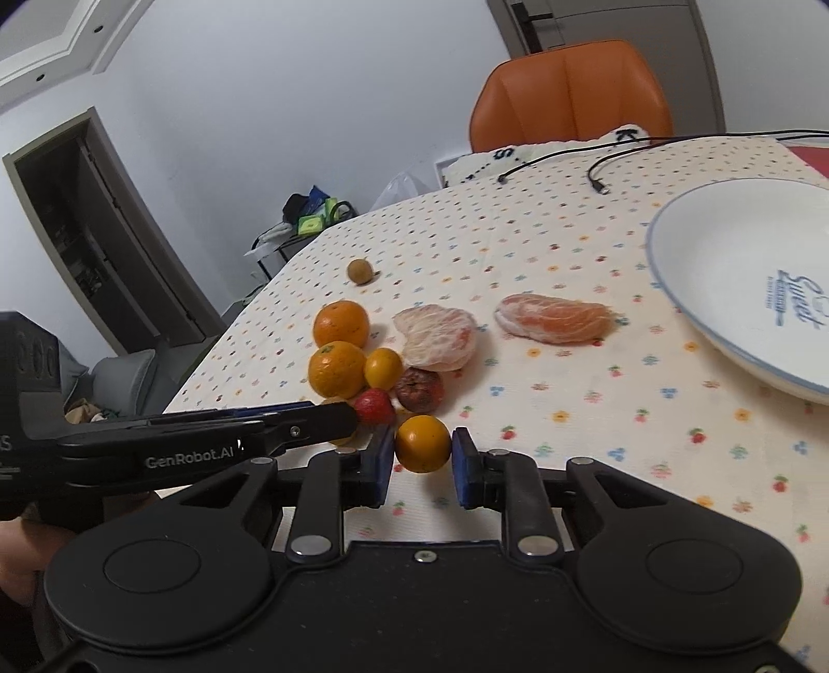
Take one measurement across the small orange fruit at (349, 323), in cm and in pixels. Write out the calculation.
True span ≈ 4.0 cm
Edges: (314, 322), (369, 324)
Apparent span = √((369 − 314)² + (324 − 322)²) = 55 px
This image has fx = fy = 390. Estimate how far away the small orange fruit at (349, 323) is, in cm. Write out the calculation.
Depth = focal length × true span / apparent span = 390 × 4.0 / 55 = 28.4 cm
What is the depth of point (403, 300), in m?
0.319
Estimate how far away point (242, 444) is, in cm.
12.4
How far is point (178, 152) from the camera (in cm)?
191.7
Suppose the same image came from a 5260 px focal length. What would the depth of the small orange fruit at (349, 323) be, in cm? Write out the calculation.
Depth = focal length × true span / apparent span = 5260 × 4.0 / 55 = 382.5 cm
